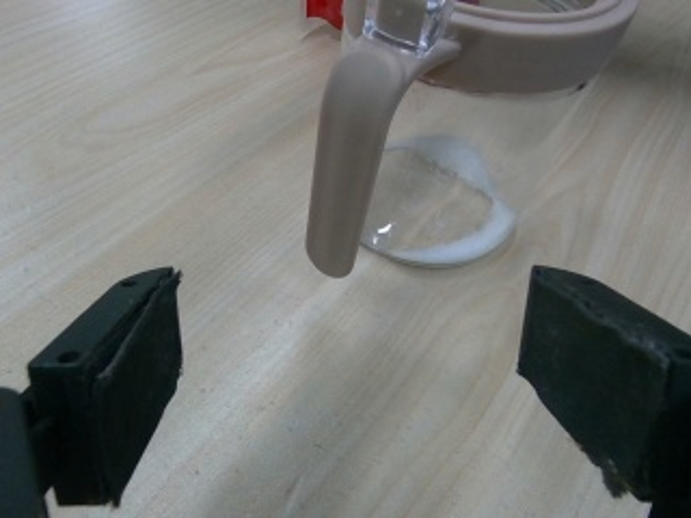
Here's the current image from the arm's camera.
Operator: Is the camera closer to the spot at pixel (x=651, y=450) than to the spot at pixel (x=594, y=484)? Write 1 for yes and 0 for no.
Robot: 1
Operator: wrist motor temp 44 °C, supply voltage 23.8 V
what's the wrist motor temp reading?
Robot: The wrist motor temp is 44 °C.
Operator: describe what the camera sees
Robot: A clear jug with a beige handle and rim stands on a light wood surface, with two dark gripper fingers in the foreground and a bit of something red behind.
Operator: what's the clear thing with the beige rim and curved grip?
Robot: a clear jug or pitcher
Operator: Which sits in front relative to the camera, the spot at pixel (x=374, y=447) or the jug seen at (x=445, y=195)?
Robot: The spot at pixel (x=374, y=447)
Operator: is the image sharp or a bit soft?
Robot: a bit soft and grainy
